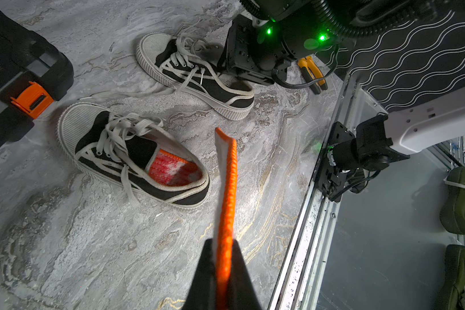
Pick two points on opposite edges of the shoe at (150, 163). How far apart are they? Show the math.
Actual size ≈ 23.2 cm
Edge pixels: (66, 109), (204, 199)
Size in the image = √((204 - 66)² + (199 - 109)²) = 165 px
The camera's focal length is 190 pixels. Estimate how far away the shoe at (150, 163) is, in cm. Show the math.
Depth = focal length × actual size / size in the image = 190 × 23.2 / 165 = 26.7 cm
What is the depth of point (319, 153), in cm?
47.6
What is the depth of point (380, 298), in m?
0.41
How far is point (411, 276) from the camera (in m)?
0.46
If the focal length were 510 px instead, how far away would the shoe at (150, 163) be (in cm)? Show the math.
Depth = focal length × actual size / size in the image = 510 × 23.2 / 165 = 71.7 cm
